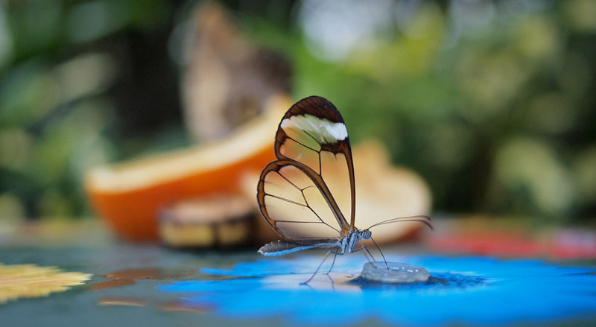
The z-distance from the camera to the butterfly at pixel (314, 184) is 6.2 in.
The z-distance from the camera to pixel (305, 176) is 6.1 in.
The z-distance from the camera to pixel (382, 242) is 8.7 in.
